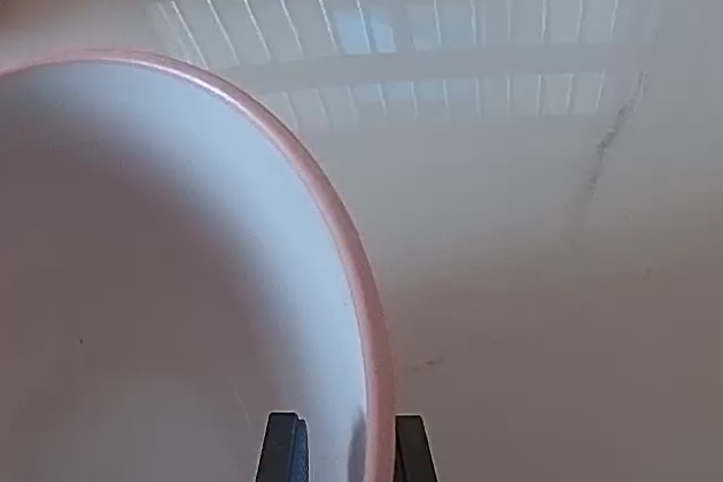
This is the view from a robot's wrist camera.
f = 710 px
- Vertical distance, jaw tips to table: 0.042m
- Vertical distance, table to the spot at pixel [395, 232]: 0.000m
